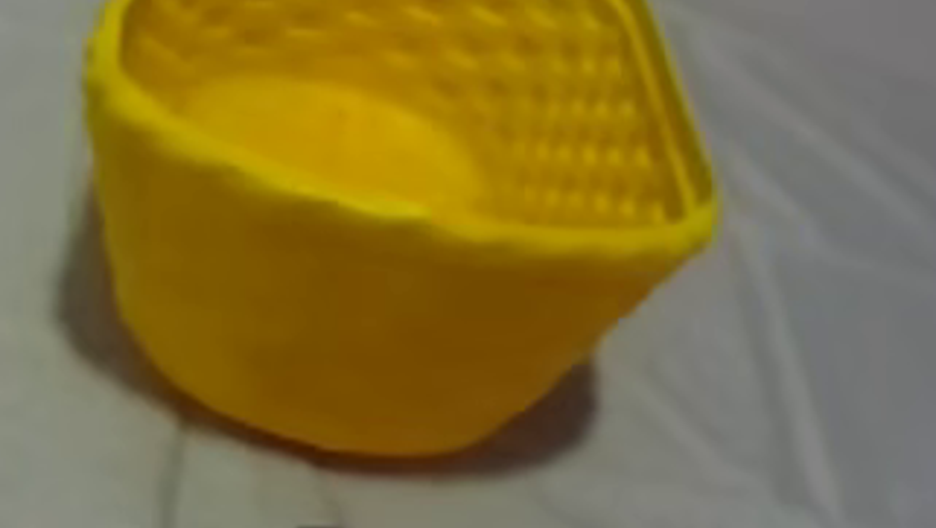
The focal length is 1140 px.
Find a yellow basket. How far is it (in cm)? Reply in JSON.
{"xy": [377, 144], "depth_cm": 46.0}
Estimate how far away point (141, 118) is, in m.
0.26
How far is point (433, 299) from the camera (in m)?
0.28
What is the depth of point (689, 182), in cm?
32.9
